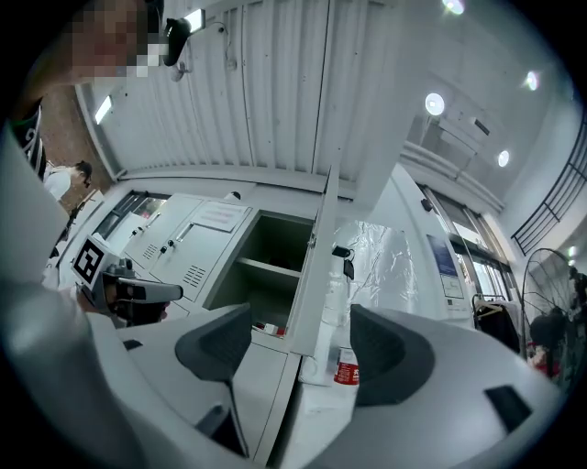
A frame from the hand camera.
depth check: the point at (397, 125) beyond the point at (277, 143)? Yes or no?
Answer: No
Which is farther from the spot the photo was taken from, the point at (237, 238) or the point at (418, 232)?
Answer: The point at (418, 232)
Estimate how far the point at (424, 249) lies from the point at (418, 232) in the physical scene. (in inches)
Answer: 9.2 inches
